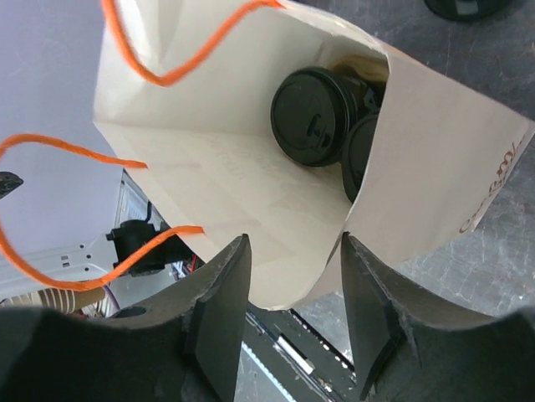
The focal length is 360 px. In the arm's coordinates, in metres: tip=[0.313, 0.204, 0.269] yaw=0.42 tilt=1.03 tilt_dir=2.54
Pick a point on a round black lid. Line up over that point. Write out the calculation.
Round black lid: pixel (309, 113)
Going straight down, the gripper lands at: (475, 205)
Gap right in the picture ≈ -0.105 m
Gap up in the picture ≈ 0.083 m
Picture right, in the arm's axes = (cos(yaw), sin(yaw)) = (cos(0.42), sin(0.42)) = (0.913, 0.408)
Picture up, in the arm's axes = (-sin(yaw), cos(yaw)) = (-0.408, 0.913)
Move = gap right × picture right + gap up × picture up = -0.105 × (0.913, 0.408) + 0.083 × (-0.408, 0.913) = (-0.130, 0.033) m
Goal = tip + move = (0.313, 0.204) + (-0.130, 0.033) = (0.183, 0.237) m
Length of the move = √((-0.130)² + 0.033²) = 0.134 m
Lined up to begin with (within 0.02 m)? 0.134 ≥ 0.02, so no
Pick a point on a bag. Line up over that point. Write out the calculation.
Bag: pixel (223, 183)
Going straight down, the gripper lands at: (475, 205)
Gap right in the picture ≈ -0.109 m
Gap up in the picture ≈ 0.023 m
Picture right, in the arm's axes = (cos(yaw), sin(yaw)) = (cos(0.42), sin(0.42)) = (0.913, 0.408)
Picture up, in the arm's axes = (-sin(yaw), cos(yaw)) = (-0.408, 0.913)
Move = gap right × picture right + gap up × picture up = -0.109 × (0.913, 0.408) + 0.023 × (-0.408, 0.913) = (-0.109, -0.023) m
Goal = tip + move = (0.313, 0.204) + (-0.109, -0.023) = (0.204, 0.181) m
Length of the move = √((-0.109)² + (-0.023)²) = 0.111 m
Lined up to begin with (within 0.02 m)? 0.111 ≥ 0.02, so no
